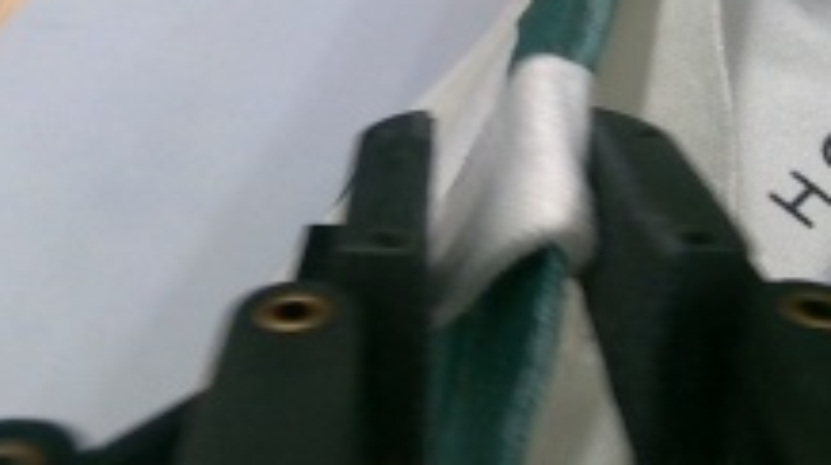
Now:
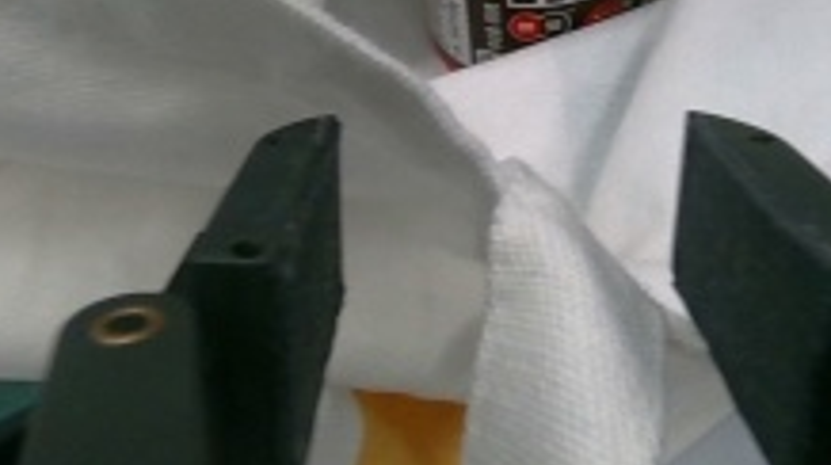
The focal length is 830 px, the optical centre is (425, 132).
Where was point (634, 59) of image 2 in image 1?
hidden
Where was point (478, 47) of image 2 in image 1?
hidden
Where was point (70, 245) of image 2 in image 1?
out of view
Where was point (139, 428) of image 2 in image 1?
on the gripper
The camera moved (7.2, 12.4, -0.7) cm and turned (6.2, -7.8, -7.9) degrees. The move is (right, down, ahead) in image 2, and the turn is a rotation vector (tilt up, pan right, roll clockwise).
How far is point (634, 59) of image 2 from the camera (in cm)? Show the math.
Match in image 1: hidden, so can't triangulate
Depth ≈ 21.1 cm
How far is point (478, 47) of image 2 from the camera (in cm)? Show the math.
Match in image 1: hidden, so can't triangulate
Depth ≈ 23.5 cm
